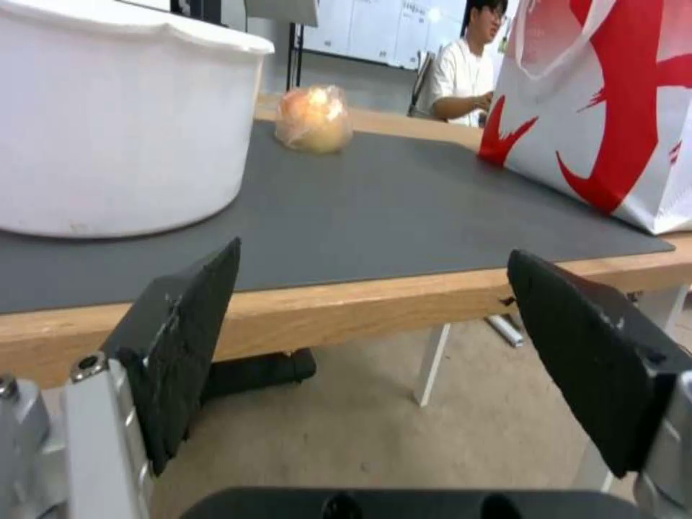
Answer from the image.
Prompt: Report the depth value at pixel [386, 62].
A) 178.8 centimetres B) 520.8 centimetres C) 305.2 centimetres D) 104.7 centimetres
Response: C) 305.2 centimetres

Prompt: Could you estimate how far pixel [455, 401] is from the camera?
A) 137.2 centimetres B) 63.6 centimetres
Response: A) 137.2 centimetres

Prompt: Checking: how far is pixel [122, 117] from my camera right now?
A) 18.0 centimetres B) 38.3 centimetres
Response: A) 18.0 centimetres

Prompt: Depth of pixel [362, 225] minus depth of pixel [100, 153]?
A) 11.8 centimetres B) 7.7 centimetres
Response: A) 11.8 centimetres

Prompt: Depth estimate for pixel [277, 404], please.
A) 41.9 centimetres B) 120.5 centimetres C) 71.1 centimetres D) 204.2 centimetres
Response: B) 120.5 centimetres

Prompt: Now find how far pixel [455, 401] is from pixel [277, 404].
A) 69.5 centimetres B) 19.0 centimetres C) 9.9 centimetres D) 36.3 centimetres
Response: A) 69.5 centimetres

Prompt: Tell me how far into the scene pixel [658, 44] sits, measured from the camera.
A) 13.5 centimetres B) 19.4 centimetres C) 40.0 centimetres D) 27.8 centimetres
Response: C) 40.0 centimetres

